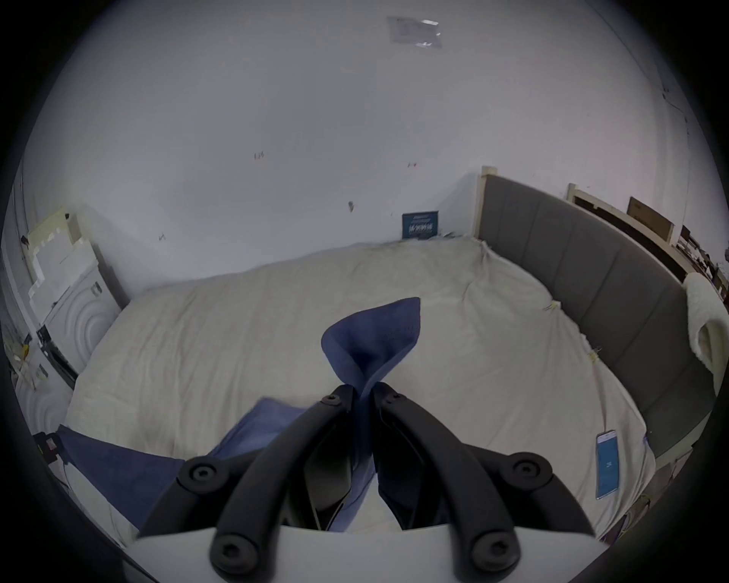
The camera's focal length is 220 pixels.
| distance from camera to pixel (x=341, y=401) | 8.7 cm |
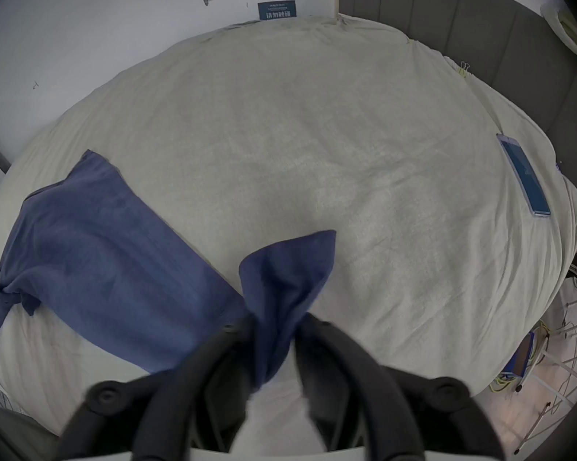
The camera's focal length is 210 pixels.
| distance from camera to pixel (x=179, y=72) | 31.6 cm |
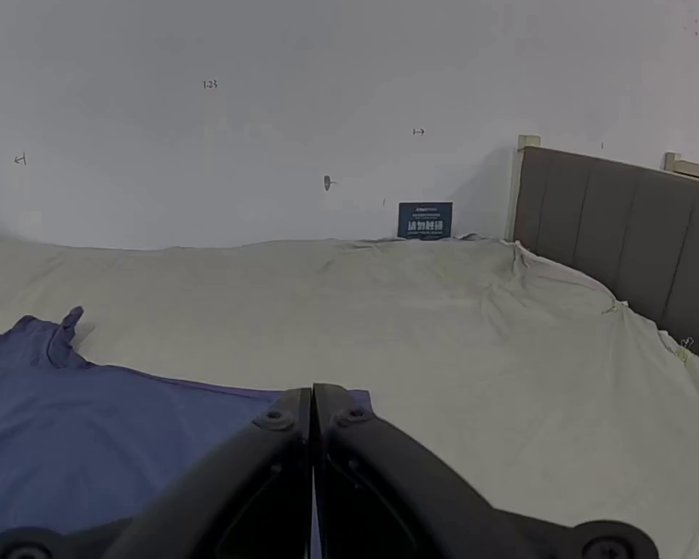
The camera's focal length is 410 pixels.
| distance from camera to pixel (x=311, y=186) | 115.8 cm |
